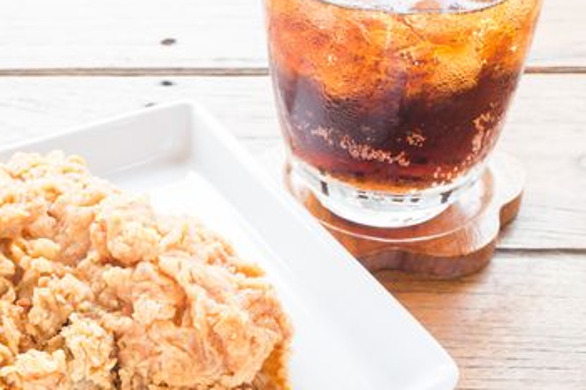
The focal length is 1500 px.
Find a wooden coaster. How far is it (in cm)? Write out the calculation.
Position in the image: (438, 234)
Edges: (343, 244), (518, 210)
Apparent size = sqrt((518 - 343)^2 + (244 - 210)^2) = 178 px
Physical size: about 6.2 cm
Depth = focal length * physical size / apparent size = 1500 * 6.2 / 178 = 52.2 cm
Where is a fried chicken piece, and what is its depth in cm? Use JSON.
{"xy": [47, 305], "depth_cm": 43.6}
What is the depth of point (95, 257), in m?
0.451
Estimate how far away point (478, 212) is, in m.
0.532
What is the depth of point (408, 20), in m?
0.466
